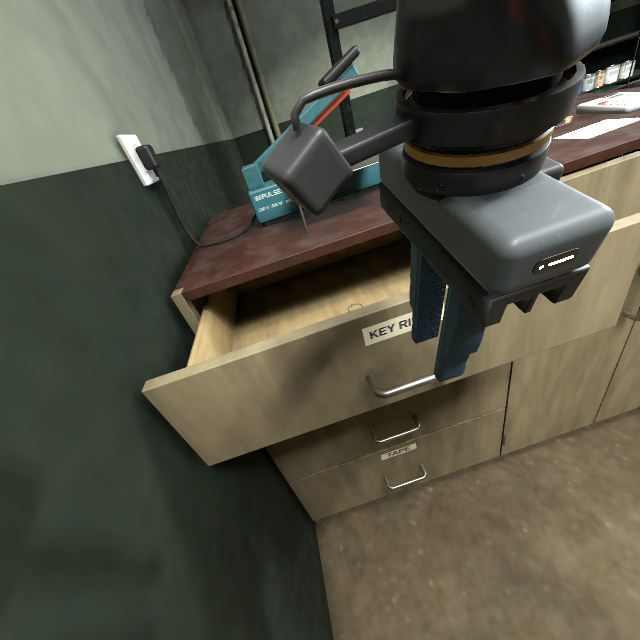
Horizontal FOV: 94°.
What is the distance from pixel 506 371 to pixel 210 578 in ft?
2.309

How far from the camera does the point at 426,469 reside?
882mm

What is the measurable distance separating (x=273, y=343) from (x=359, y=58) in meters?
4.208

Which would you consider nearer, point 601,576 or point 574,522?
point 601,576

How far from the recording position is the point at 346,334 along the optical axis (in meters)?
0.341

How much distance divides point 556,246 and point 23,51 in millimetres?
583

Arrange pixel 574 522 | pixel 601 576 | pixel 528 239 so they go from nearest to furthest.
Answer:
pixel 528 239, pixel 601 576, pixel 574 522

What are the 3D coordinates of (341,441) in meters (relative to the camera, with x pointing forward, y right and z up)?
(0.734, 0.053, -0.300)

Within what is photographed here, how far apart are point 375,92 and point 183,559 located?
4398 mm

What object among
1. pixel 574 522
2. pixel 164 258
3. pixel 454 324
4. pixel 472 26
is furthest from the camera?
pixel 574 522

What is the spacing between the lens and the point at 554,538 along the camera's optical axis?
804 millimetres

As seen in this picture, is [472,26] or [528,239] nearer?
[472,26]

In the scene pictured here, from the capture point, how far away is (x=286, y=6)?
298.8 centimetres

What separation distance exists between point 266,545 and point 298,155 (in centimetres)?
66.0

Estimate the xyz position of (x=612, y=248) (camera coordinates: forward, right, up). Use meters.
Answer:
(0.349, 0.342, 0.084)

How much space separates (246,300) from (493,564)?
3.141 feet

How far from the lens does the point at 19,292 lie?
24.4cm

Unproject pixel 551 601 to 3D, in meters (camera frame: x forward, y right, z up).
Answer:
(0.716, 0.557, -0.677)

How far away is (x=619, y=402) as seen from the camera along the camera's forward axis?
0.890 m

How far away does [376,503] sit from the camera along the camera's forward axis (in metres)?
0.988

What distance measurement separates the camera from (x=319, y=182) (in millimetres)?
114

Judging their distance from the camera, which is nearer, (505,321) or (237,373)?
(237,373)

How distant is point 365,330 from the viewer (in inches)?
13.49
